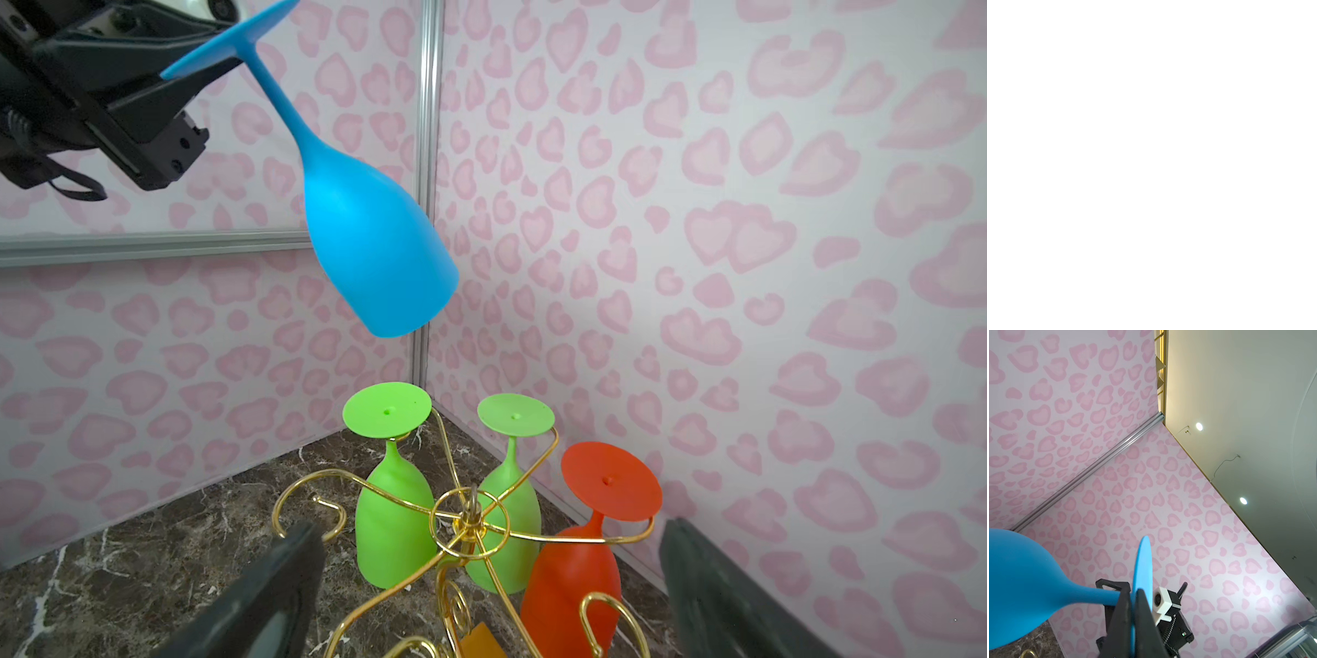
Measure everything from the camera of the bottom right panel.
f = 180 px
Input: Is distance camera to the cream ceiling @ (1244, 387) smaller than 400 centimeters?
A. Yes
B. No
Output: A
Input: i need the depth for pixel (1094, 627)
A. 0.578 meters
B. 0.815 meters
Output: B
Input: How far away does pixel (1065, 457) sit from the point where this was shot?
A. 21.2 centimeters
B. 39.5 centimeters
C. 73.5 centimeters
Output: C
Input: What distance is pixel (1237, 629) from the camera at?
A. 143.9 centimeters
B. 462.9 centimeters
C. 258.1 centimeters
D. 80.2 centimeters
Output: D
